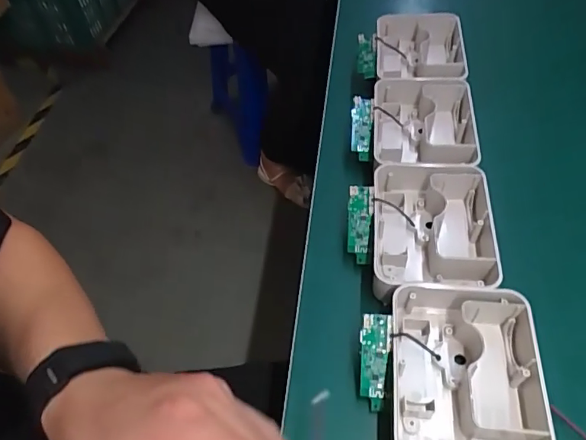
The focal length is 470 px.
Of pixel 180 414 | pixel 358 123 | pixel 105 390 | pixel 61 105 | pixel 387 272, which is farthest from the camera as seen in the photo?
pixel 61 105

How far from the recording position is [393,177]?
1.473ft

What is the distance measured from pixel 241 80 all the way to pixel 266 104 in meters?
0.112

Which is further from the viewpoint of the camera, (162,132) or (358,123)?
(162,132)

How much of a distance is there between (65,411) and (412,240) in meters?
0.311

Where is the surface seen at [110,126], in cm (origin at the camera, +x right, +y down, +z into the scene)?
(-69.0, -35.4, 173.7)

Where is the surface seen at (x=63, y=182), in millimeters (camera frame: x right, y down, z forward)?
(-871, -142, 1742)

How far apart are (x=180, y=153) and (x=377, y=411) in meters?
1.494

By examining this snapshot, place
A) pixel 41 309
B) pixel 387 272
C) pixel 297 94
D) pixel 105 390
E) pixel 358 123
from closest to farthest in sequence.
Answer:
pixel 105 390, pixel 41 309, pixel 387 272, pixel 358 123, pixel 297 94

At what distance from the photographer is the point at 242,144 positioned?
63.50 inches

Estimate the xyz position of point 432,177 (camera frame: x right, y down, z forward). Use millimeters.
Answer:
(129, -39, 436)

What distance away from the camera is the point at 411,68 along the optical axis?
0.571 meters

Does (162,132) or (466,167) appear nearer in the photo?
(466,167)

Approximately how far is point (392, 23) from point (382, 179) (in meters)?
0.255

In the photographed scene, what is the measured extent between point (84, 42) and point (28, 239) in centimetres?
154.6

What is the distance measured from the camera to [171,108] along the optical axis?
1.739 meters

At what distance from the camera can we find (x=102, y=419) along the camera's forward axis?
0.747 feet

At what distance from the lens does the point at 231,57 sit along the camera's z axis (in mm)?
1493

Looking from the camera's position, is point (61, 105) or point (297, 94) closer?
point (297, 94)

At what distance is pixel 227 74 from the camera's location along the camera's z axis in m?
1.553

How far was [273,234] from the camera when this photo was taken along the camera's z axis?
4.986ft

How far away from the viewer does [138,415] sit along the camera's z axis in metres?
0.223

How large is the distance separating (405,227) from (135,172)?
1.489 m
